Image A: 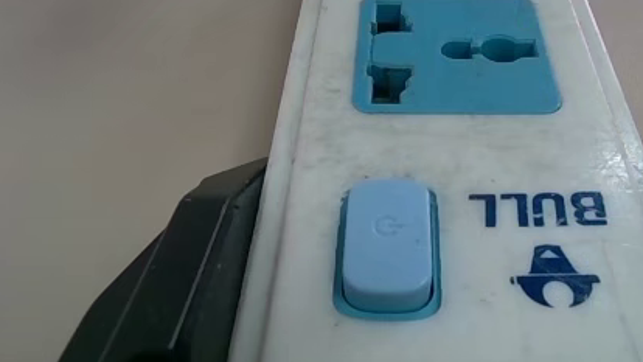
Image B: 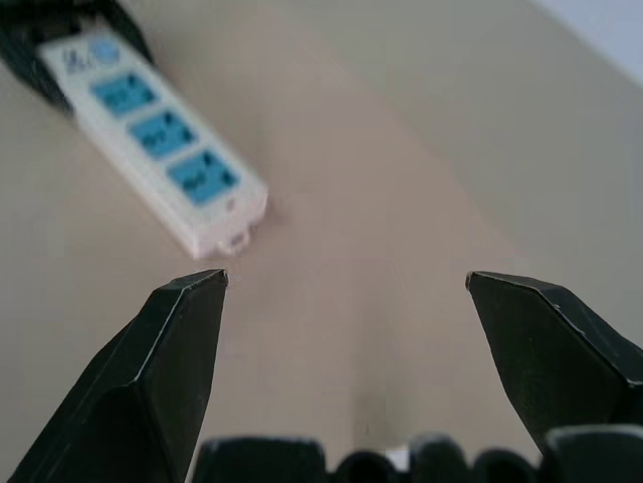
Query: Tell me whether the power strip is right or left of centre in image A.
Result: right
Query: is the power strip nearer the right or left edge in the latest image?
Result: left
